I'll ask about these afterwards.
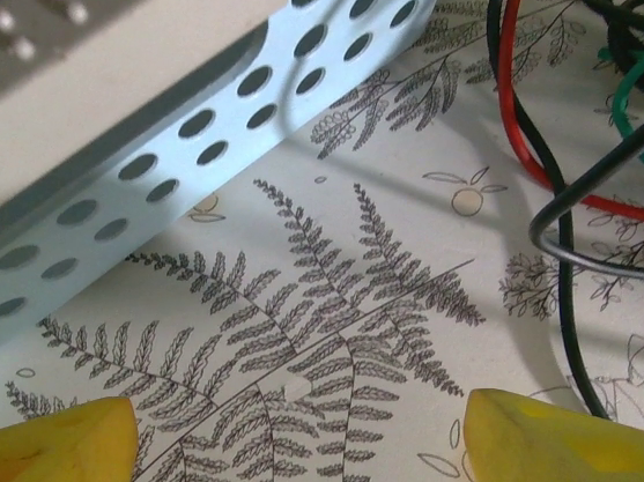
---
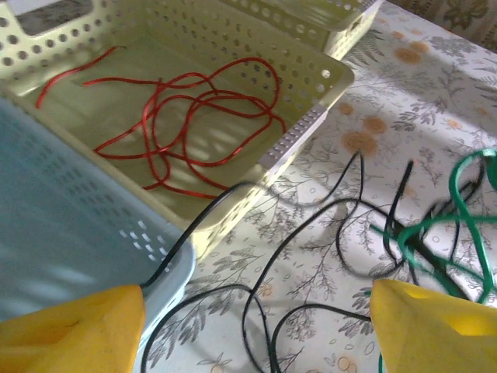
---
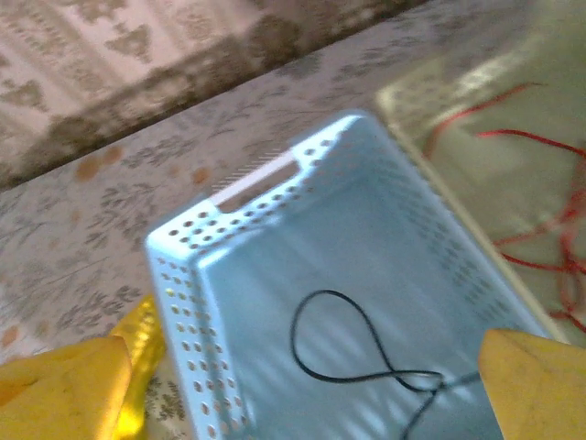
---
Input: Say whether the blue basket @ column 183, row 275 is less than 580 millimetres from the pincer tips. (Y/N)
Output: Y.
